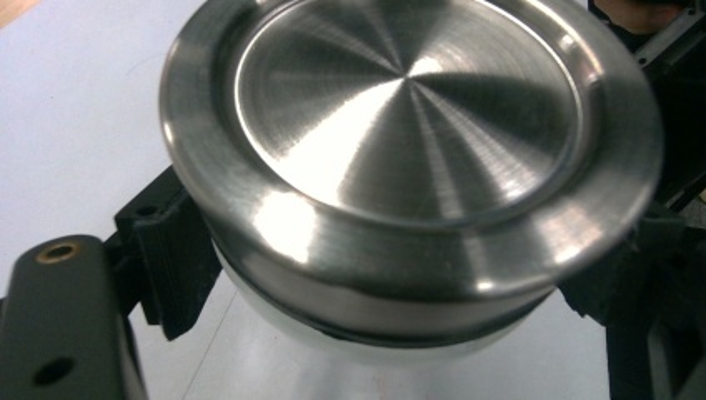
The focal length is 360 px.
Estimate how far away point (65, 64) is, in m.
0.291
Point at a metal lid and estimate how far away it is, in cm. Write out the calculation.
Pixel: (413, 140)
Edges: (177, 171), (658, 171)
Span in pixels = 658 - 177 = 481 px
Physical span ≈ 8.3 cm
Depth = focal length × physical span / span in pixels = 360 × 8.3 / 481 = 6.2 cm
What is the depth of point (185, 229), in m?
0.077
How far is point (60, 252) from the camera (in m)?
0.068
